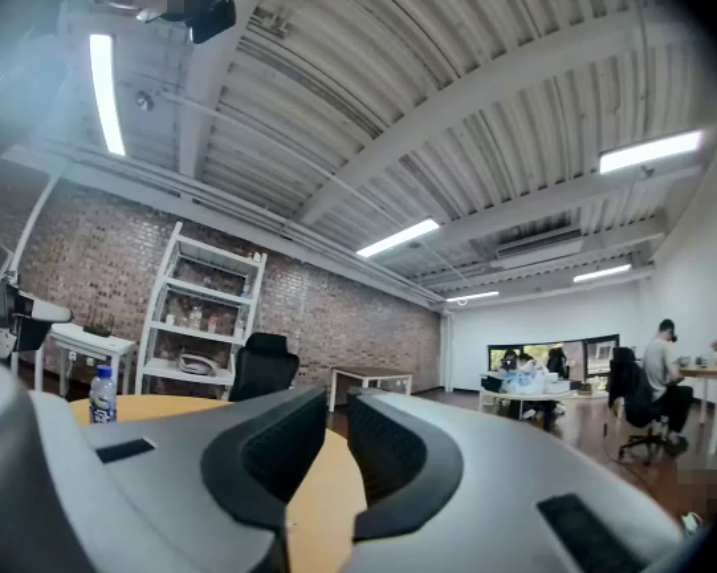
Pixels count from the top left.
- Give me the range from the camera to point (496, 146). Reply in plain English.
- Close to 1.51 m.
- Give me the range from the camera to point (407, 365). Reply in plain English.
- Close to 3.90 m.
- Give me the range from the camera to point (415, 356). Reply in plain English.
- Close to 4.10 m.
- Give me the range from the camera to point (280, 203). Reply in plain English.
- Close to 2.57 m.
